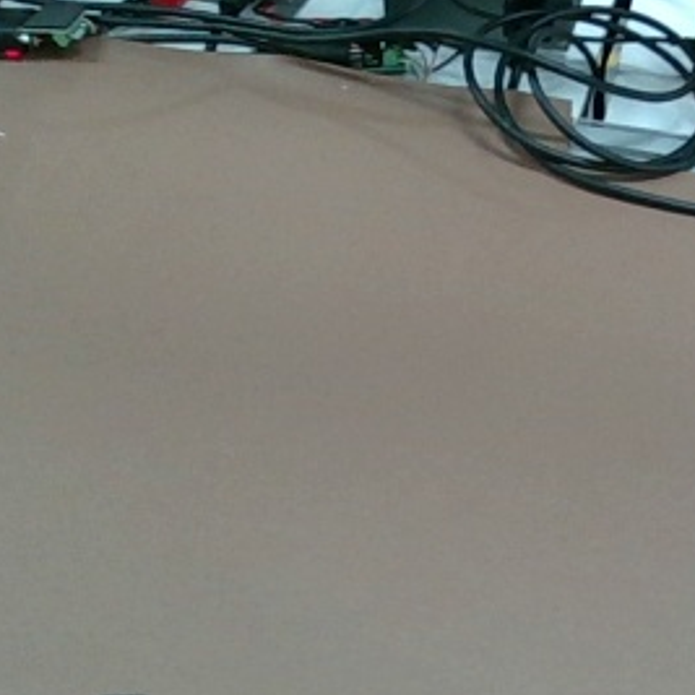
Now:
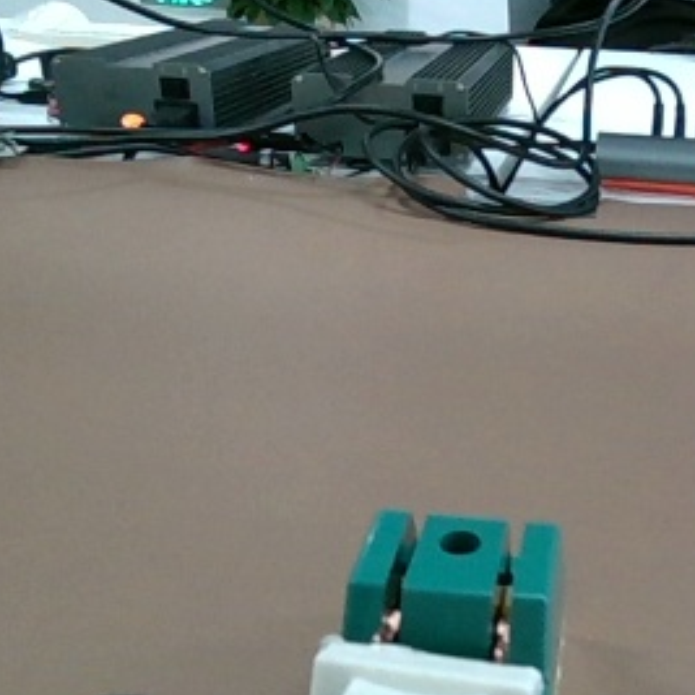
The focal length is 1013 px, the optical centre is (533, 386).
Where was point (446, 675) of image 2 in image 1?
out of view
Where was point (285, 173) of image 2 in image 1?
[379, 77]
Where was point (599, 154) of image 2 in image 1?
out of view
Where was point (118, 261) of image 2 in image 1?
[230, 250]
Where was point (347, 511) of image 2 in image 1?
[487, 673]
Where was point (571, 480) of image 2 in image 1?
[679, 631]
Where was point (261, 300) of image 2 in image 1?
[378, 326]
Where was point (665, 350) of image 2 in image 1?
out of view
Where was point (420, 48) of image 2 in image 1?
out of view
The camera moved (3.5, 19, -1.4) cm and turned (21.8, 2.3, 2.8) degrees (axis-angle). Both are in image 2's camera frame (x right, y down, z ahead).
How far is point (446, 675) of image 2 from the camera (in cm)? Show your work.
In image 1: out of view, so can't triangulate
Depth ~ 16.7 cm
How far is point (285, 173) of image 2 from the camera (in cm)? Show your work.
In image 1: (379, 77)
Lens distortion: small
Corrected for the turn = (379, 77) rotated by (-21.8, -2.3, -2.8) degrees = (338, 479)
Disparity in y = 479 - 173 = 306 px
Pixels from centre = 479 - 386 = 93 px
Depth = (focal length * move down - pixels from centre * move ahead) / disparity = (1013 * 19 - 93 * (-1.4)) / 306 = (19247 - (-130.2)) / 306 = 19377.2 / 306 = 63.3 cm
